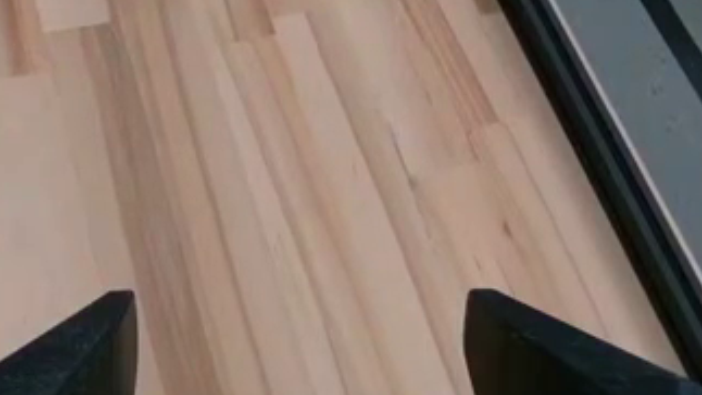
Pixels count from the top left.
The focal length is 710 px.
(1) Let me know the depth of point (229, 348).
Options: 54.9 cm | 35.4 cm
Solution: 35.4 cm
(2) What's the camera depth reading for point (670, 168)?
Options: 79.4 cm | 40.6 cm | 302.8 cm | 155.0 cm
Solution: 155.0 cm
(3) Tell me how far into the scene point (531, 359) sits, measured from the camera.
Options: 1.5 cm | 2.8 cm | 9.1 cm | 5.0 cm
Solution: 9.1 cm
